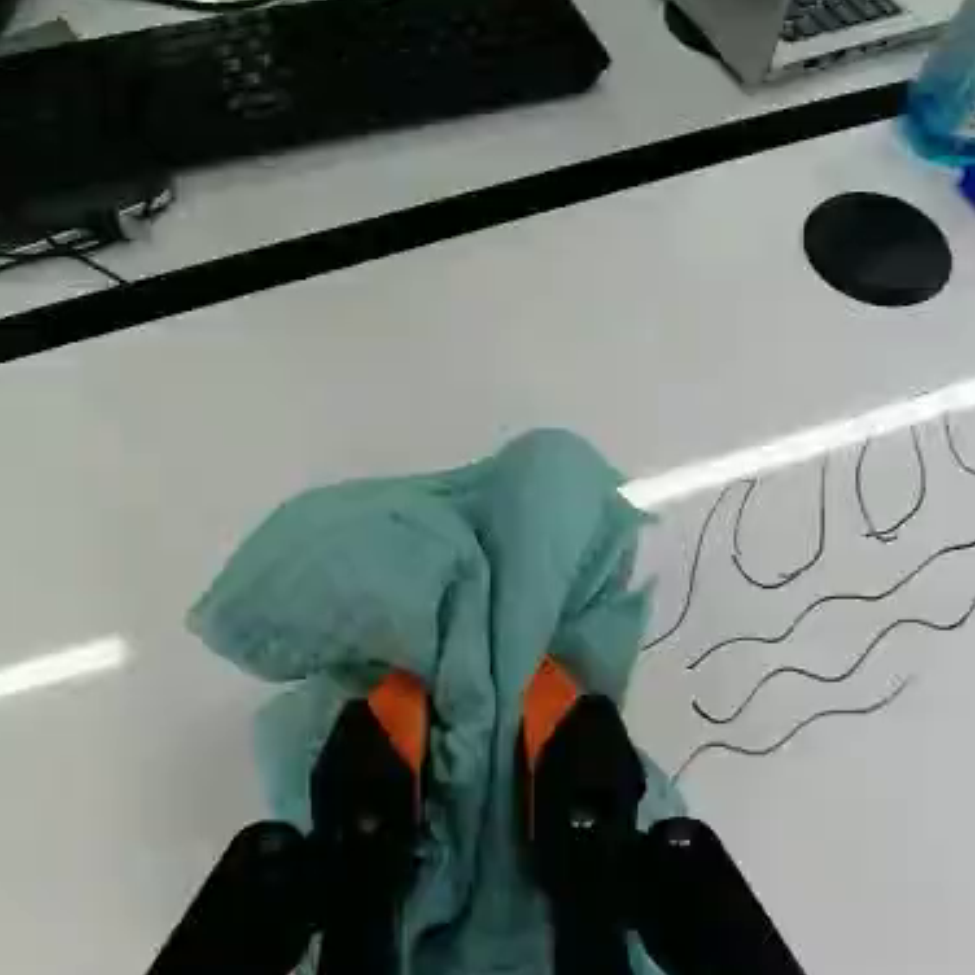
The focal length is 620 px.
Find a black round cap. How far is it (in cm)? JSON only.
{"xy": [875, 250], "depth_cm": 37.5}
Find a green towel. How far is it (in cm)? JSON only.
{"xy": [465, 574], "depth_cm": 15.5}
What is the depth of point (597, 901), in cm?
10.8
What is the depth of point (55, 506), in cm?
32.2
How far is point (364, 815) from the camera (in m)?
0.116
